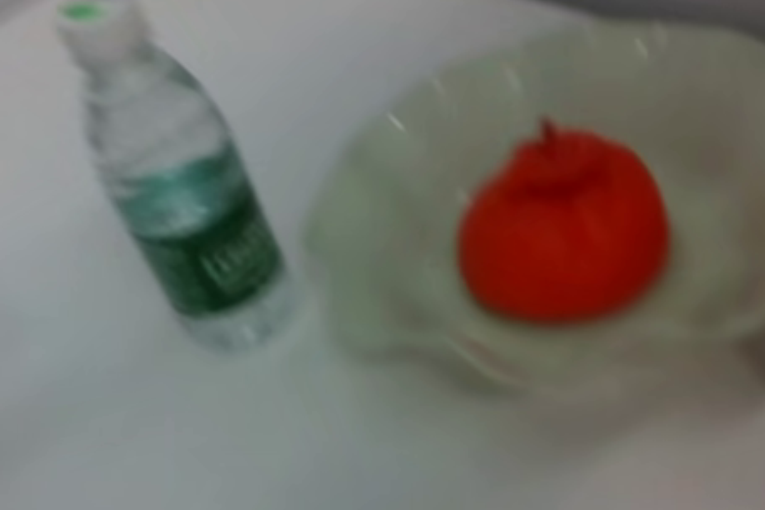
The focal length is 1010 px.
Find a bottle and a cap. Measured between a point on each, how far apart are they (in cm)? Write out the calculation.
Bottle: at (168, 163), depth ≈ 41.9 cm
Cap: at (101, 27), depth ≈ 38.5 cm
Gap across the image ≈ 4.9 cm
Depth gap = 41.9 − 38.5 = 3.4 cm
Straight-line distance = √(gap across the image² + depth gap²) = √(4.9² + 3.4²) = 6.0 cm
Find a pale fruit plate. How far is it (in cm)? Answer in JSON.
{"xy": [705, 103], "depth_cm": 46.2}
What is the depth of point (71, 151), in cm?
67.5
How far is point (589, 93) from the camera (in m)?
0.49
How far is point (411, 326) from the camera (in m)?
0.44
